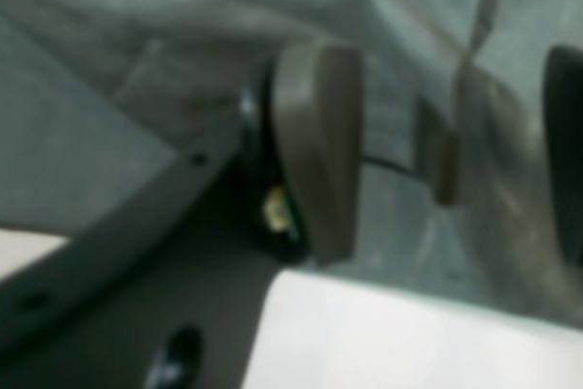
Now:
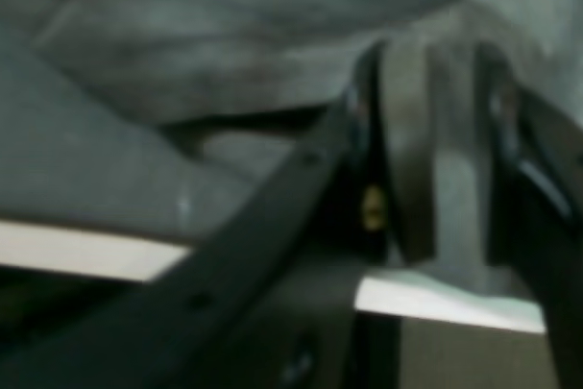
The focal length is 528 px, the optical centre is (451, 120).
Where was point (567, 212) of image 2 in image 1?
on the gripper
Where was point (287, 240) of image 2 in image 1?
on the gripper
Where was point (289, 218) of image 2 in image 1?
on the gripper
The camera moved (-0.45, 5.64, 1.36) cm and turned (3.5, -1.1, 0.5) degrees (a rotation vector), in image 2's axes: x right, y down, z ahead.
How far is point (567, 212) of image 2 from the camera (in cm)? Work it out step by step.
Same point in image 1: it moves with the camera, so can't triangulate
Depth by eye ≈ 7.5 cm
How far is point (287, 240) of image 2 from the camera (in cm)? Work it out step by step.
Same point in image 1: it moves with the camera, so can't triangulate
Depth by eye ≈ 6.6 cm
